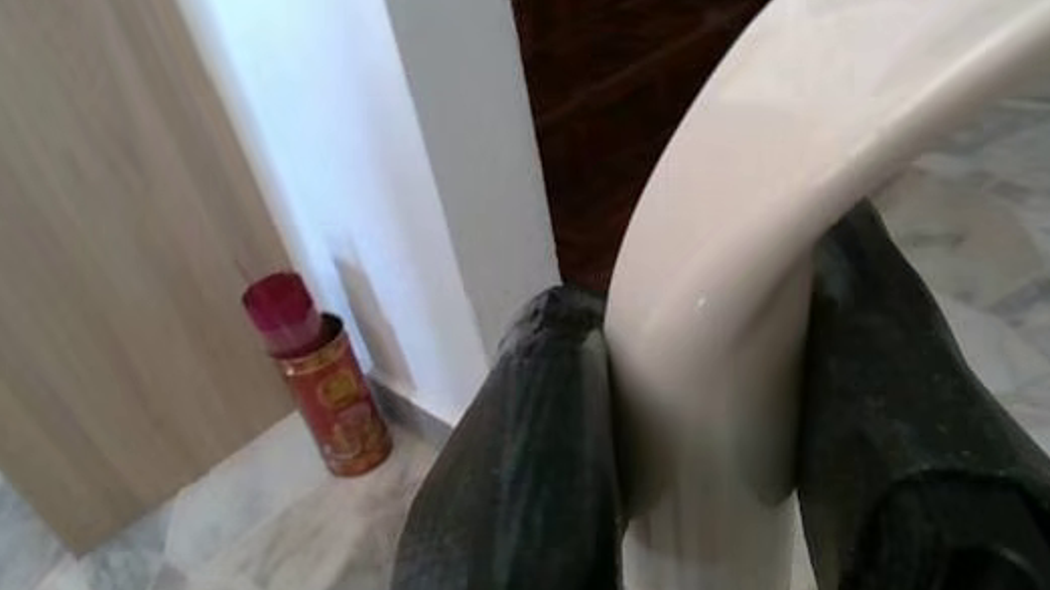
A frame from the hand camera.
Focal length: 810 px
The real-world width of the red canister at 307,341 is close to 3.4 inches.
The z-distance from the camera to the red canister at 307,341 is 40.0 inches.
